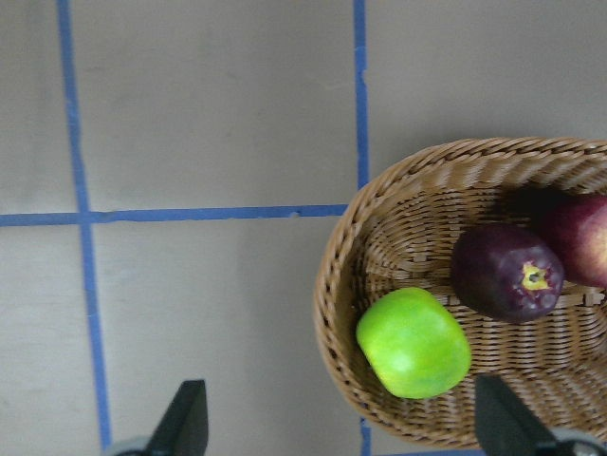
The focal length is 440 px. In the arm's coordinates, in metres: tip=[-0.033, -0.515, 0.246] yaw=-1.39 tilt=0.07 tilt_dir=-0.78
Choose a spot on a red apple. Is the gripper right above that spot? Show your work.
Red apple: pixel (574, 228)
Where the gripper would land: (304, 275)
Offset right in the picture ≈ 0.206 m
Offset up in the picture ≈ 0.042 m
Picture right, in the arm's axes = (cos(yaw), sin(yaw)) = (cos(-1.39), sin(-1.39)) = (0.180, -0.984)
Picture up, in the arm's axes = (-sin(yaw), cos(yaw)) = (0.984, 0.180)
Move = offset right × picture right + offset up × picture up = 0.206 × (0.180, -0.984) + 0.042 × (0.984, 0.180) = (0.078, -0.195) m
Target = tip + move = (-0.033, -0.515) + (0.078, -0.195) = (0.045, -0.710) m
Length of the move = √(0.078² + (-0.195)²) = 0.210 m
Lined up (within 0.02 m)? 0.210 ≥ 0.02, so no
